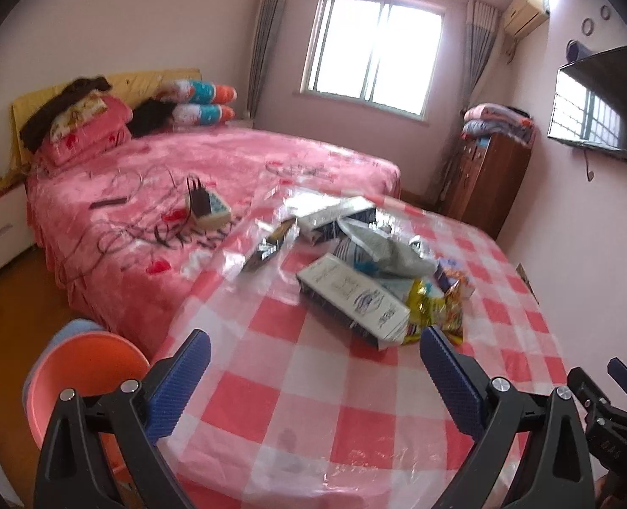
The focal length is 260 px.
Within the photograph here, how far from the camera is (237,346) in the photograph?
23.8cm

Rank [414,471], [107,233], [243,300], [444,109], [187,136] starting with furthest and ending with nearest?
[444,109], [187,136], [107,233], [243,300], [414,471]

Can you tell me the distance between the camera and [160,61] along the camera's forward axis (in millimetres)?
1534

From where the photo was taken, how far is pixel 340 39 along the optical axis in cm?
214.6

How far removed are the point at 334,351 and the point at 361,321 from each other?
43mm

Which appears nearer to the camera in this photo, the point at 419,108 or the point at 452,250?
the point at 452,250

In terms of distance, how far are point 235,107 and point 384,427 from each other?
3266mm

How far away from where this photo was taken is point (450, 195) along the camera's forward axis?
80.47 inches

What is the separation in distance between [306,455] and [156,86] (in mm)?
2573

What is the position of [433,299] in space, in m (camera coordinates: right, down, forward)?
(0.137, 0.051, 0.272)

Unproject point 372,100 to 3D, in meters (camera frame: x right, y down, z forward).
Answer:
(0.632, -1.671, 2.406)

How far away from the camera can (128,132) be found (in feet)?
4.185

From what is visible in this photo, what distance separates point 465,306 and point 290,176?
2.631 feet

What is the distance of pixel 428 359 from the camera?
10.0cm

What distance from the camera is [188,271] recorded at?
44.3 cm

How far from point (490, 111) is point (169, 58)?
2.626 m

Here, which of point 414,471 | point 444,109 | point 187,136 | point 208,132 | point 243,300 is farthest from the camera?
point 444,109

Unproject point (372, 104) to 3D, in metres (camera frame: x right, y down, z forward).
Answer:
(0.616, -1.578, 2.347)

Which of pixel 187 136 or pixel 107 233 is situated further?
pixel 187 136

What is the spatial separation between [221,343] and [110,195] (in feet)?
2.701

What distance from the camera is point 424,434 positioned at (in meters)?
0.179

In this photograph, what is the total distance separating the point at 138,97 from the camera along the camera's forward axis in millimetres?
1479

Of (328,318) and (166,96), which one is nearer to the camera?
(328,318)
